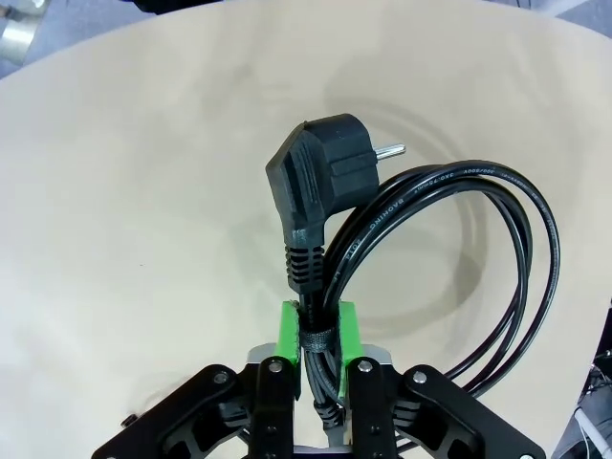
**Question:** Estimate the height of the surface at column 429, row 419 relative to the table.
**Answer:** About 14cm.

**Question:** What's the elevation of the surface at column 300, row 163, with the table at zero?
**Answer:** About 9cm.

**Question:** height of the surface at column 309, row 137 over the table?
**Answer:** About 9cm.

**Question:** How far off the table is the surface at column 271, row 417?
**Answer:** About 15cm.

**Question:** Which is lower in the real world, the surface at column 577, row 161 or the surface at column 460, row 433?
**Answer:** The surface at column 577, row 161.

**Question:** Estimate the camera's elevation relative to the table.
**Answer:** About 21cm.

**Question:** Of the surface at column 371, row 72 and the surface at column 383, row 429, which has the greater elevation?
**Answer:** The surface at column 383, row 429.

